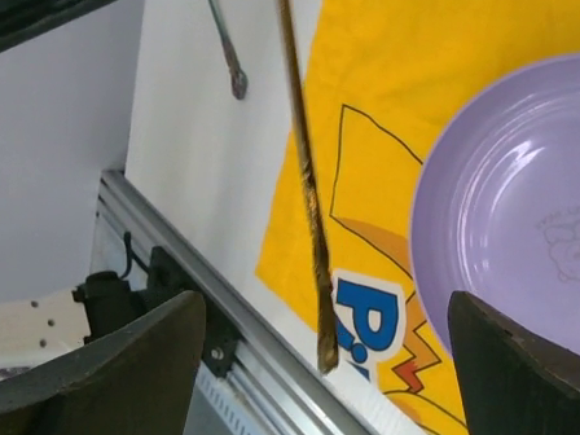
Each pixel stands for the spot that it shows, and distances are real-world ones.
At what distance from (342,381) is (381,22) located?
0.287 meters

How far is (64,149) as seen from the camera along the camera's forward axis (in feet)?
2.489

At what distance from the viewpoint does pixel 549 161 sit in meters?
0.271

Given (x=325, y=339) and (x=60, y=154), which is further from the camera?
(x=60, y=154)

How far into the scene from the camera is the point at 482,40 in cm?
30.2

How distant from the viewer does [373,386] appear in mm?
397

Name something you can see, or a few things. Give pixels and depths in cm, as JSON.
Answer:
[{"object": "fork", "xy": [222, 29], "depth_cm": 52.4}]

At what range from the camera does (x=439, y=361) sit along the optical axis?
13.54 inches

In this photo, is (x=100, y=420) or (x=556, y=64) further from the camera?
(x=556, y=64)

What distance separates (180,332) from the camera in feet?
0.422

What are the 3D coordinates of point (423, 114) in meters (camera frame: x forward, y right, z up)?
(0.339, 0.091, 0.070)

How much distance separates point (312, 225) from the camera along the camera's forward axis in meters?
0.422

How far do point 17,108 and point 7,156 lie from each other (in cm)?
6.9

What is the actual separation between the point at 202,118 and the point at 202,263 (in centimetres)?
16.4

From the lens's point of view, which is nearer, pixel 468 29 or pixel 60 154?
pixel 468 29

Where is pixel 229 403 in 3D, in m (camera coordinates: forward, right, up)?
(0.567, -0.066, -0.207)

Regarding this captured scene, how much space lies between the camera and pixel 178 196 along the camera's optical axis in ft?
2.058

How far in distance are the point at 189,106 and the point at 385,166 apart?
30.0cm
